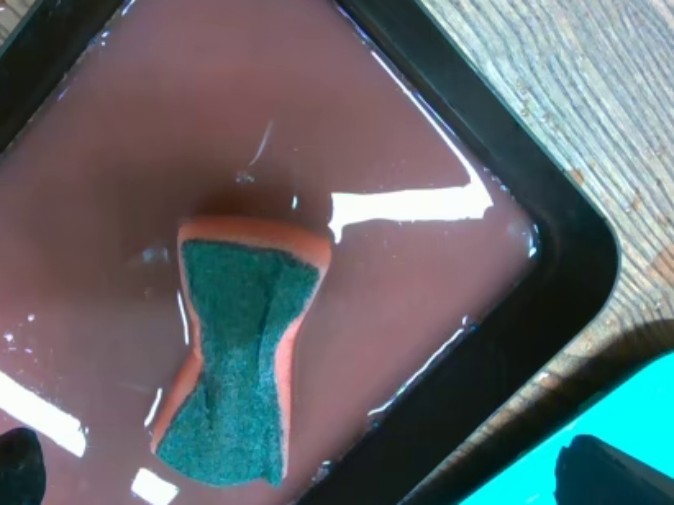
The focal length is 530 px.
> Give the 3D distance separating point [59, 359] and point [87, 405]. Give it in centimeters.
2.2cm
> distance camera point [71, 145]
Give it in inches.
6.8in
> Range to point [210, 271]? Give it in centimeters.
17.0cm
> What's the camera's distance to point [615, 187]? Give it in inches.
8.8in
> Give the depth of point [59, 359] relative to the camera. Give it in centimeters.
19.1cm
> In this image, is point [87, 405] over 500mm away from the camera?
No
